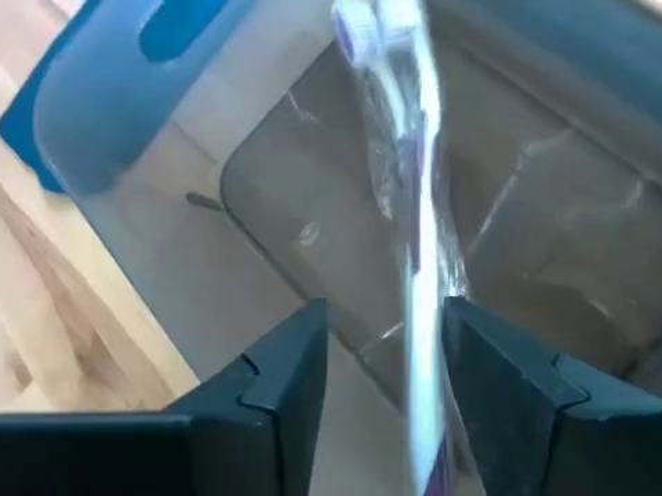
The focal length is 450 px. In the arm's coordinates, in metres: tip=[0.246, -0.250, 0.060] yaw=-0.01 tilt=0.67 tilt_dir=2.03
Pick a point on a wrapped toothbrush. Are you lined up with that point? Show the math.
Wrapped toothbrush: at (413, 262)
Where the gripper would land, going straight down: (420, 326)
Offset right in the image ≈ -0.003 m
Offset up in the image ≈ 0.022 m
Image right, in the arm's axes = (cos(yaw), sin(yaw)) = (cos(-0.01), sin(-0.01)) = (1.000, -0.010)
Image up, in the arm's axes = (-sin(yaw), cos(yaw)) = (0.010, 1.000)
Move = offset right × image right + offset up × image up = -0.003 × (1.000, -0.010) + 0.022 × (0.010, 1.000) = (-0.003, 0.022) m
Target = tip + move = (0.246, -0.250) + (-0.003, 0.022) = (0.243, -0.228) m
Length of the move = √((-0.003)² + 0.022²) = 0.022 m
Lined up (within 0.02 m)? 0.022 ≥ 0.02, so no
